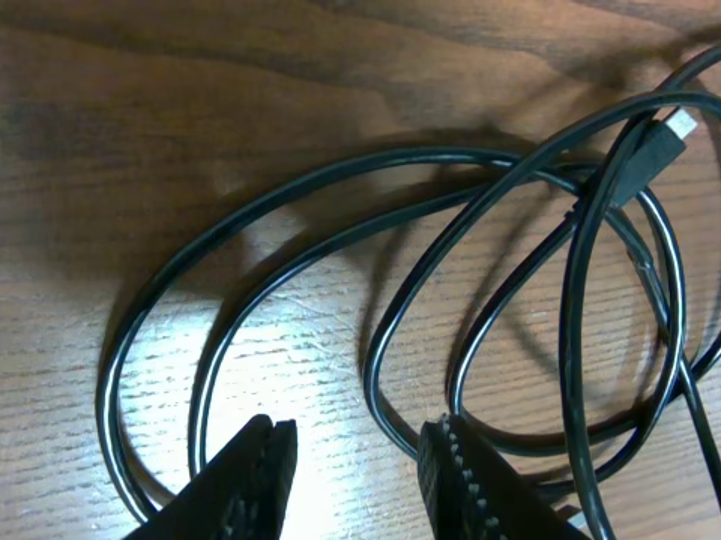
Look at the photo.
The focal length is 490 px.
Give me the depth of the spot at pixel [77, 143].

0.096m

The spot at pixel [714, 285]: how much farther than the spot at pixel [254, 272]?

0.054m

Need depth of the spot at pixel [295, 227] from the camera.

0.116m

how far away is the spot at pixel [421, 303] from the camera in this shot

0.134m

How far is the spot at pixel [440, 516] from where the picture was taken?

0.086m

